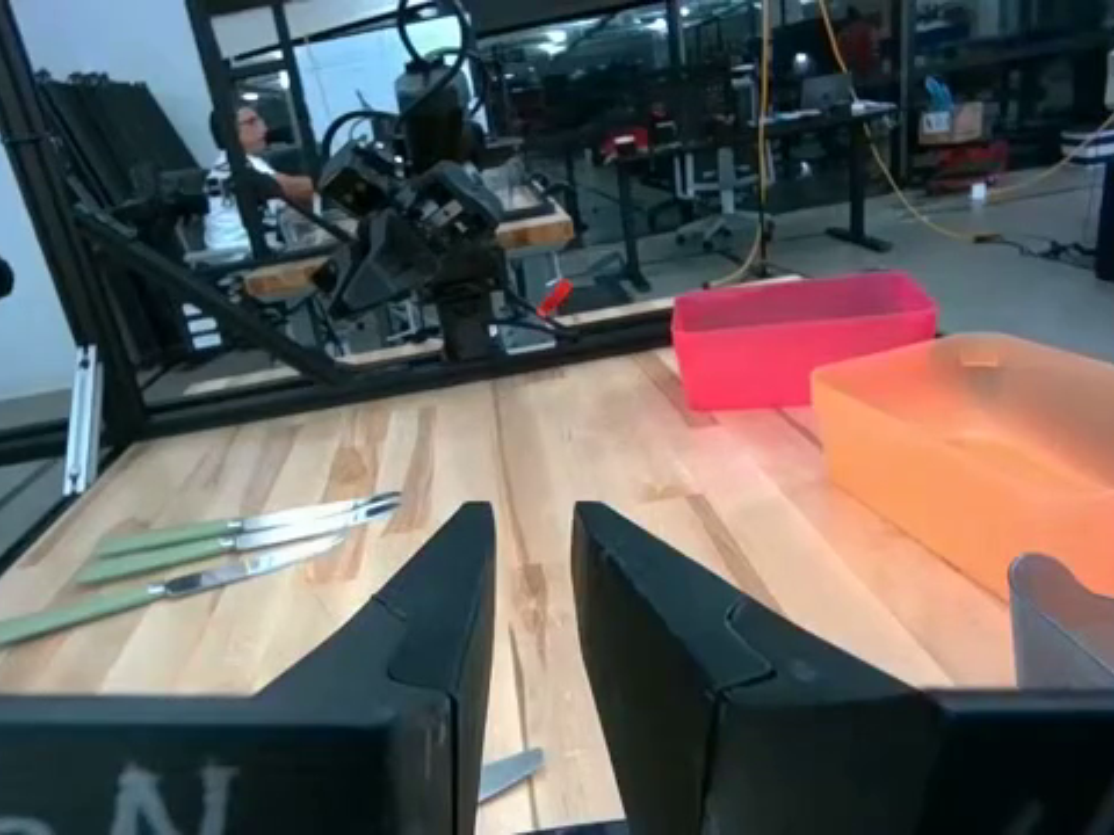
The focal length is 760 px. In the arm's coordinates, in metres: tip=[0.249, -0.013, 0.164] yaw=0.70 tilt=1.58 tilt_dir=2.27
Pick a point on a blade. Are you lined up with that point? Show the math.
Blade: at (504, 773)
Spot straight below the gripper: below the image
Offset right in the image ≈ -0.031 m
Offset up in the image ≈ 0.140 m
Image right, in the arm's axes = (cos(yaw), sin(yaw)) = (cos(0.70), sin(0.70)) = (0.765, 0.644)
Image up, in the arm's axes = (-sin(yaw), cos(yaw)) = (-0.644, 0.765)
Move = offset right × image right + offset up × image up = -0.031 × (0.765, 0.644) + 0.140 × (-0.644, 0.765) = (-0.114, 0.087) m
Target = tip + move = (0.249, -0.013) + (-0.114, 0.087) = (0.135, 0.074) m
Distance to move = √((-0.114)² + 0.087²) = 0.143 m
Lined up (within 0.02 m)? 0.143 ≥ 0.02, so no
